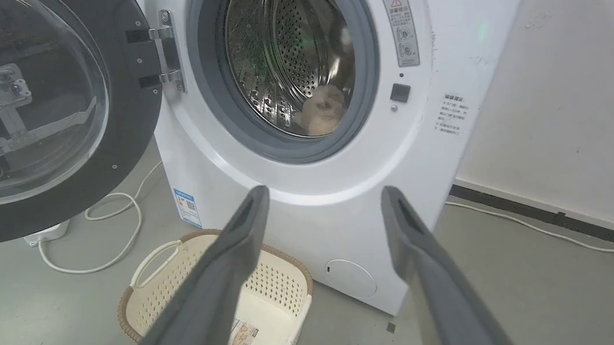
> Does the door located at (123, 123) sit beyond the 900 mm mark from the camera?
Nope.
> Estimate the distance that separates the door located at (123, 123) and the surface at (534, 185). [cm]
Roughly 105.1 cm.
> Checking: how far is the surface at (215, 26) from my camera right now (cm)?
Roughly 50.3 cm.
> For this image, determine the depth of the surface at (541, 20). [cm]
Roughly 63.0 cm.
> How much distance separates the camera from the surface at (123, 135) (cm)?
Roughly 49.9 cm.
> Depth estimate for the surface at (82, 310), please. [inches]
Roughly 23.9 in.
